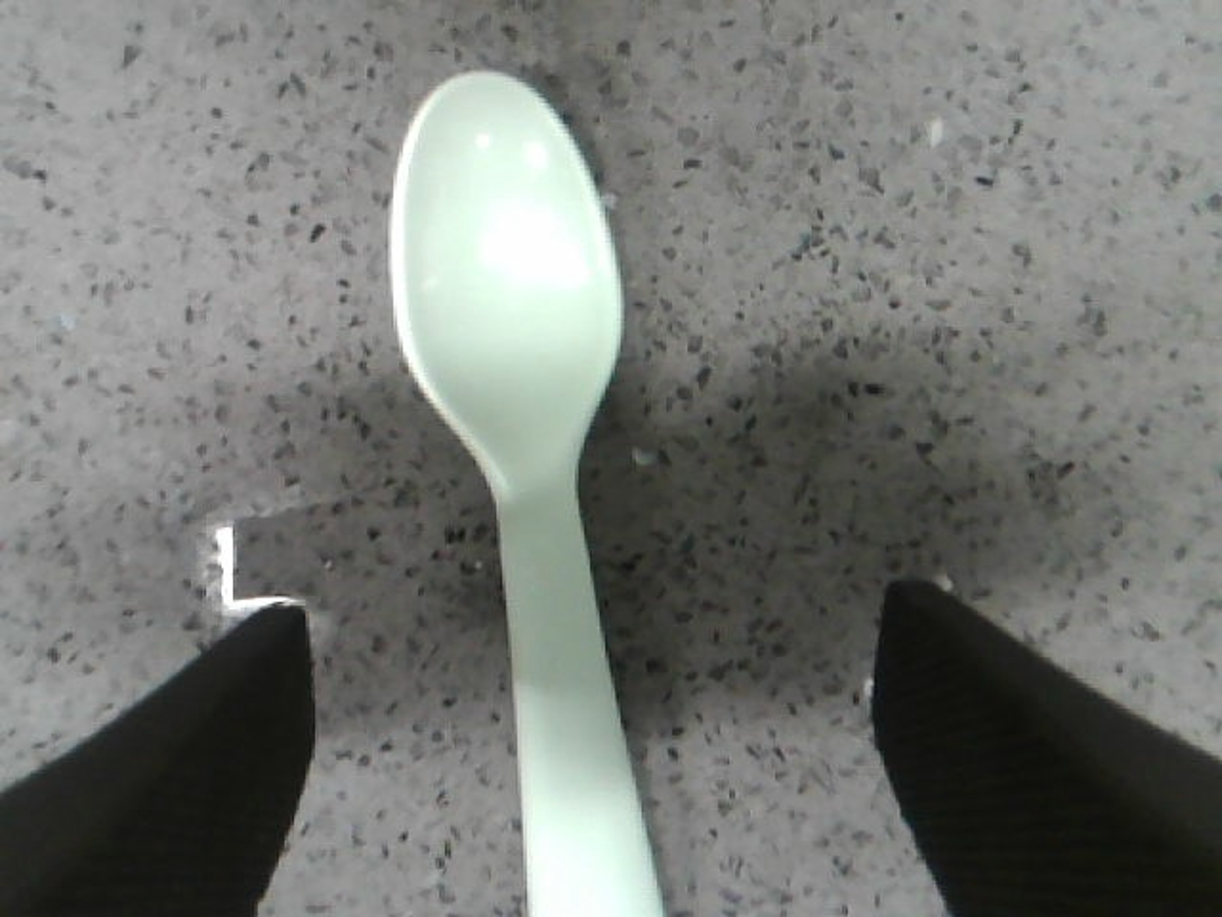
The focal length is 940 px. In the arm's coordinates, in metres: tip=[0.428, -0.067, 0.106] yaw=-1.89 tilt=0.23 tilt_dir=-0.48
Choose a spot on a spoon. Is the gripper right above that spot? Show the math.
Spoon: at (503, 256)
Where the gripper would land: (583, 597)
Gap right in the picture ≈ -0.012 m
Gap up in the picture ≈ 0.050 m
Picture right, in the arm's axes = (cos(yaw), sin(yaw)) = (cos(-1.89), sin(-1.89)) = (-0.314, -0.949)
Picture up, in the arm's axes = (-sin(yaw), cos(yaw)) = (0.949, -0.314)
Move = gap right × picture right + gap up × picture up = -0.012 × (-0.314, -0.949) + 0.050 × (0.949, -0.314) = (0.051, -0.004) m
Target = tip + move = (0.428, -0.067) + (0.051, -0.004) = (0.479, -0.071) m
Distance to move = √(0.051² + (-0.004)²) = 0.051 m
Lined up (within 0.02 m)? 0.051 ≥ 0.02, so no
